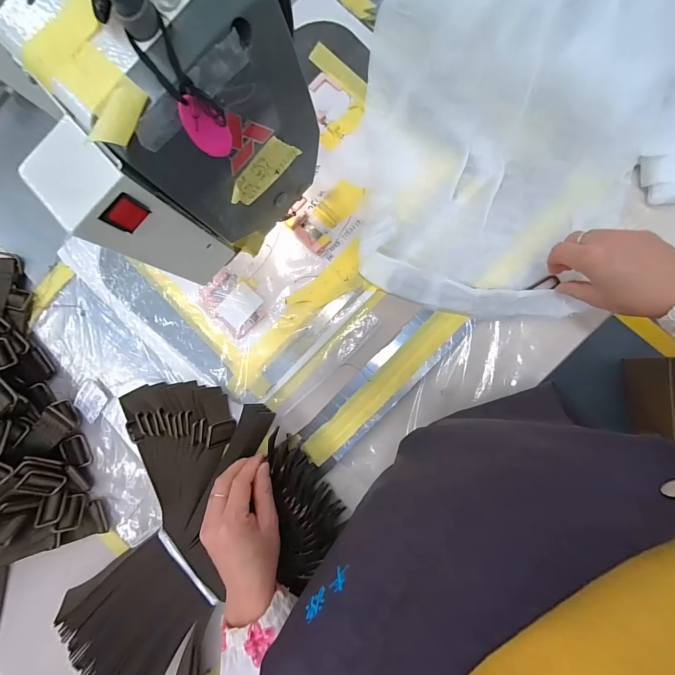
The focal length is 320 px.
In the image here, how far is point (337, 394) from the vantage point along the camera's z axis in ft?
1.263

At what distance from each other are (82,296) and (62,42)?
356mm

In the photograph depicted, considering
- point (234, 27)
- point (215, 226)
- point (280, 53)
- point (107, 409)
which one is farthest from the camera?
point (107, 409)

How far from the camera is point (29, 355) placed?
0.428 m

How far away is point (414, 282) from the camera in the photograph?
369 millimetres

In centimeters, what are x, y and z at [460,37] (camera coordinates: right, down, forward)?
(13.1, -31.9, 34.2)

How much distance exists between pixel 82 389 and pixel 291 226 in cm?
34.6

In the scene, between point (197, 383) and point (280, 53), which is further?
point (197, 383)

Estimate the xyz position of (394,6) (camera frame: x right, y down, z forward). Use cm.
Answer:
(6.4, -36.7, 35.6)

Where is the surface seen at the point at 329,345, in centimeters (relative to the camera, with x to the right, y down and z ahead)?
(-1.0, 1.0, 38.8)

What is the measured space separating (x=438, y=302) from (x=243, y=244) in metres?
0.221

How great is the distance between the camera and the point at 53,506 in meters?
0.400

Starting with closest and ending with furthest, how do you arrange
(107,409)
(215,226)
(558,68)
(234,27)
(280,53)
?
(234,27)
(280,53)
(215,226)
(558,68)
(107,409)

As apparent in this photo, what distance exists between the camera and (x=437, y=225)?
0.370 meters

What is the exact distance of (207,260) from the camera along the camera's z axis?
0.261 metres

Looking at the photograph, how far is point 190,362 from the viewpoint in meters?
0.408

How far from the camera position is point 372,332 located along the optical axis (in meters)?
0.380

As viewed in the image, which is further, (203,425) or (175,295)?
(175,295)

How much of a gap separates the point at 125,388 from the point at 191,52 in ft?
1.293

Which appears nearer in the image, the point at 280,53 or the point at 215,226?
the point at 280,53

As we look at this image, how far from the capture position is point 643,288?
25.0 centimetres

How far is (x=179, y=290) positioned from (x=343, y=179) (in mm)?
252

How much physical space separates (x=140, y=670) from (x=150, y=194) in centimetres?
50.9
